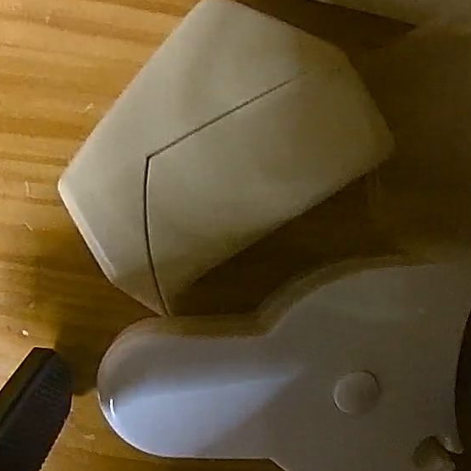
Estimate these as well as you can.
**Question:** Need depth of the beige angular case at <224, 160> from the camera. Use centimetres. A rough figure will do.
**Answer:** Approx. 10 cm.

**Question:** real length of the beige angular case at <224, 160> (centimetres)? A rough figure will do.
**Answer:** Approx. 6 cm.

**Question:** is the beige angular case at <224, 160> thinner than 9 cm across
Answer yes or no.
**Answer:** Yes.

